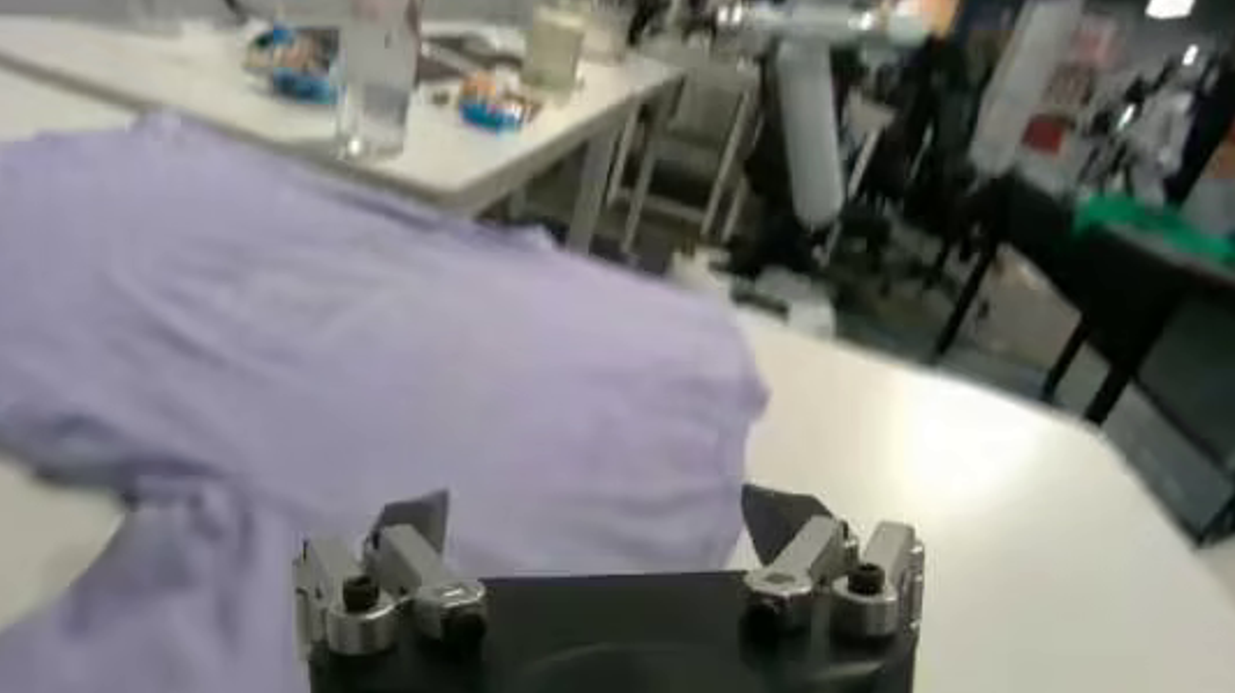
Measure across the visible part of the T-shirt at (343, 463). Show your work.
Actual size ~ 27.9 cm
Edge pixels: (19, 463), (742, 463)
Size in the image = 742 - 19 = 723 px
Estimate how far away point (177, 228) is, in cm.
42.2
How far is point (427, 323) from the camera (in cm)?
39.5
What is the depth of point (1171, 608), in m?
0.330
